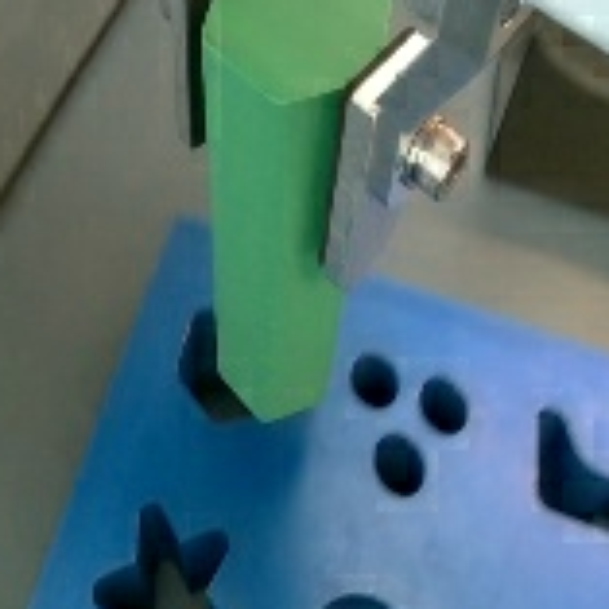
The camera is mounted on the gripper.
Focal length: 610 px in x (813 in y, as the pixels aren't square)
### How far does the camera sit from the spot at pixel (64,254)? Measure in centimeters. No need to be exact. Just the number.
31

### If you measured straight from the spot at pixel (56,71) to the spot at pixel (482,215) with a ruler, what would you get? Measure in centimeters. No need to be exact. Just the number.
26

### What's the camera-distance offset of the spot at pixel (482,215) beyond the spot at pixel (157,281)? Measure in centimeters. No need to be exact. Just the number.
10

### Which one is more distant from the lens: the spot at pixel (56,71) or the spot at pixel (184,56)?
spot at pixel (56,71)

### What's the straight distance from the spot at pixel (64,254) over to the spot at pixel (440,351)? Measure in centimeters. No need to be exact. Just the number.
20

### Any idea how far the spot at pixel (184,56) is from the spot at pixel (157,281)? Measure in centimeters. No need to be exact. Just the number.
12

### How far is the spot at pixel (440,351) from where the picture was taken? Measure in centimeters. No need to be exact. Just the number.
25

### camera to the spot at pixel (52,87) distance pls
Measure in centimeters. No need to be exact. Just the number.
36

